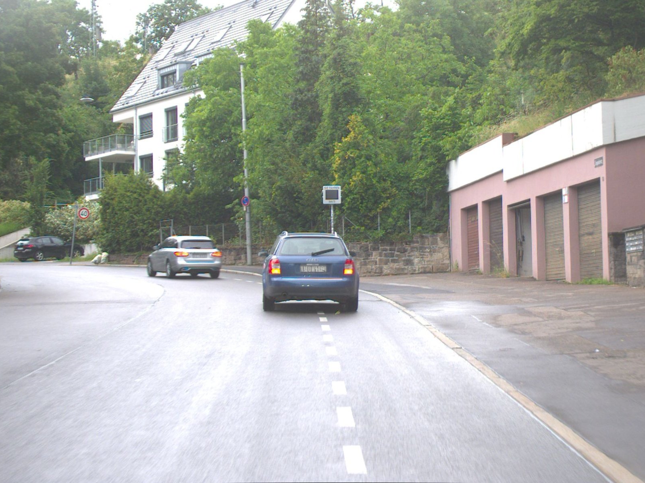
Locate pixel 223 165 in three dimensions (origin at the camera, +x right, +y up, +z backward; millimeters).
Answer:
(-4930, 3746, -68635)

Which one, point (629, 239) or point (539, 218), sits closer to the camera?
point (629, 239)

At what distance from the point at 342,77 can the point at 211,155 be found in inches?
679

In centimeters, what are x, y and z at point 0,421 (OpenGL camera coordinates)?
(-241, -134, -1037)

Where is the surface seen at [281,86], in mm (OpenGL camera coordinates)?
(-1683, 6248, -56073)

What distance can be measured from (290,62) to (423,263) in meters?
12.3

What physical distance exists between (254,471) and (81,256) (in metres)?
70.3

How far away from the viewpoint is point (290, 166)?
52.4 m

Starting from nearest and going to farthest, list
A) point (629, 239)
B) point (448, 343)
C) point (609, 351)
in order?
point (609, 351), point (448, 343), point (629, 239)

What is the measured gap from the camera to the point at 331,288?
23.7 meters

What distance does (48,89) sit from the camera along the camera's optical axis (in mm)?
48396

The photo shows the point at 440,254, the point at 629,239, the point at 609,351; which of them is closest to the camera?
the point at 609,351

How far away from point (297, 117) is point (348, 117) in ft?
16.8

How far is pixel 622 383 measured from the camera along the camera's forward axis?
12.9 metres

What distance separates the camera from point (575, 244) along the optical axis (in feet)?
116

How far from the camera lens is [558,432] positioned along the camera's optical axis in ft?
33.1

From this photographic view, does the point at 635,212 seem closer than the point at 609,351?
No

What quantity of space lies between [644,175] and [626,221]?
115cm

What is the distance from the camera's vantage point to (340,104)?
2001 inches

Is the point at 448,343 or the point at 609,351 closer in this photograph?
the point at 609,351

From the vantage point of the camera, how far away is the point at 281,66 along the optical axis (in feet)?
185

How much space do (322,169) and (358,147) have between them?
2.33 metres

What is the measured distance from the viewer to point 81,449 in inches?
363
